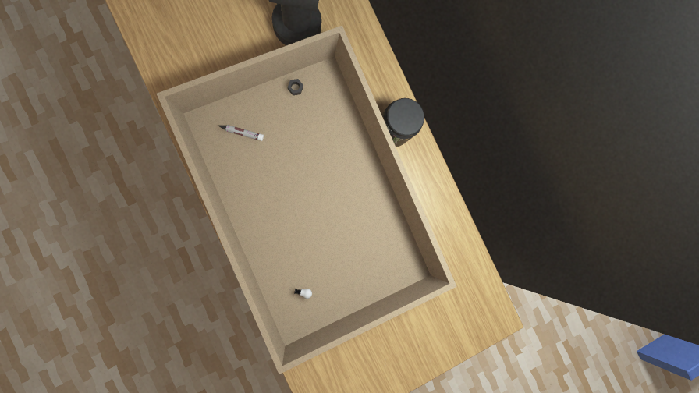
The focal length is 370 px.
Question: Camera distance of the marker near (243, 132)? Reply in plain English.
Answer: Roughly 848 millimeters.

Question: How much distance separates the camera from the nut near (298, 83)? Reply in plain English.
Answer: 874 millimeters from the camera.

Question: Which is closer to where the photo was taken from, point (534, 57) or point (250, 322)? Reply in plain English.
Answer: I'd say point (534, 57).

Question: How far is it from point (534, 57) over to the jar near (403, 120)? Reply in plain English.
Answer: 269 millimeters

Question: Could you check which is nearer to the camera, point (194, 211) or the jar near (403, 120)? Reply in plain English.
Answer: I'd say the jar near (403, 120).

